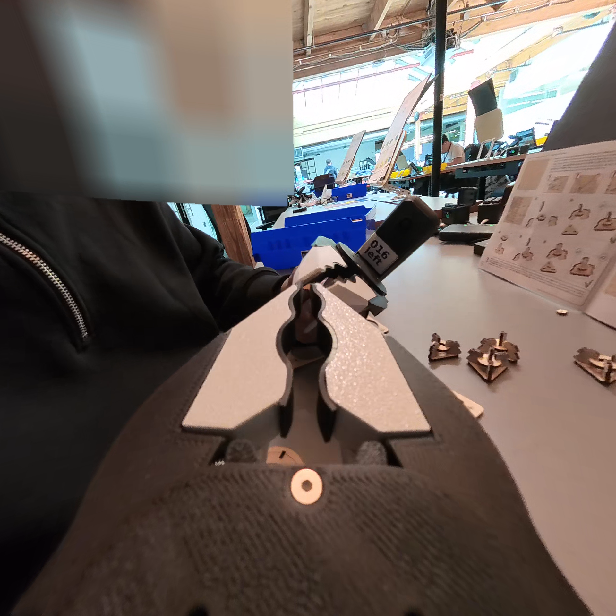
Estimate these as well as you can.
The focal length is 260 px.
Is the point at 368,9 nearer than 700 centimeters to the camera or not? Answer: yes
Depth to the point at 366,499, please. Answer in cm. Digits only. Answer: 4.8
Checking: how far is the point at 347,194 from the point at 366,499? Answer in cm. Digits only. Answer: 225.3
